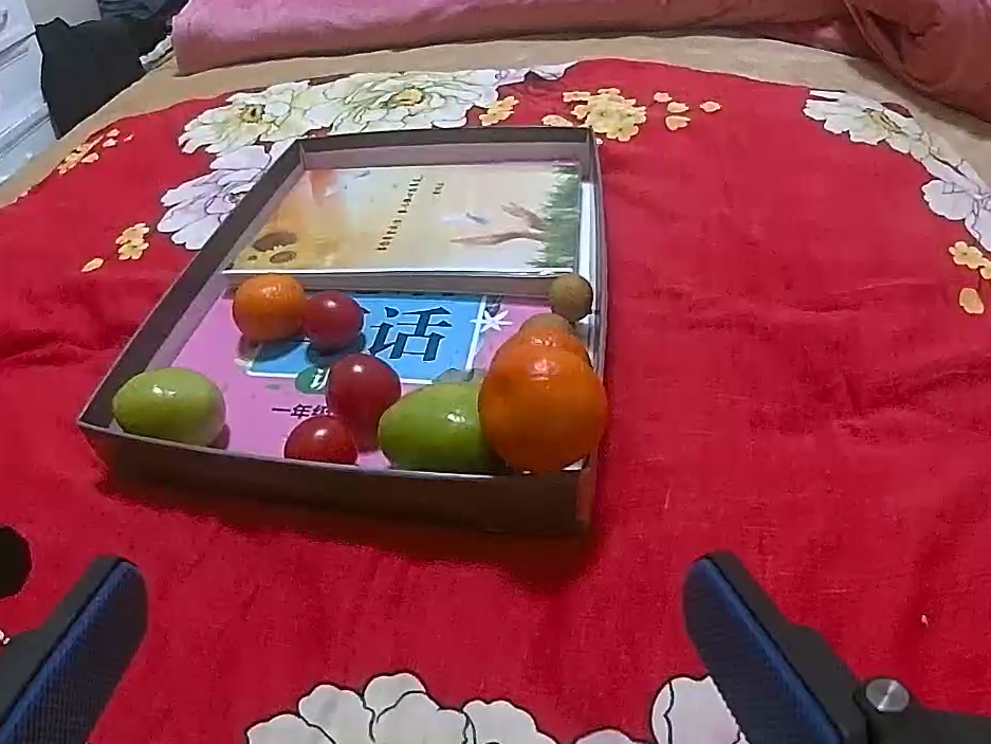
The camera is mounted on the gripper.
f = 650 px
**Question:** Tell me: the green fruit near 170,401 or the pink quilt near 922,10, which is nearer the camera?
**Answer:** That would be the green fruit.

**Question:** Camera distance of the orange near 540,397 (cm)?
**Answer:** Roughly 19.7 cm.

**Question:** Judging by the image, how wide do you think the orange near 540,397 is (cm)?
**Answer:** Maybe 4.1 cm.

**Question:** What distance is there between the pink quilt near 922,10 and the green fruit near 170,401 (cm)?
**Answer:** That's roughly 70.5 cm.

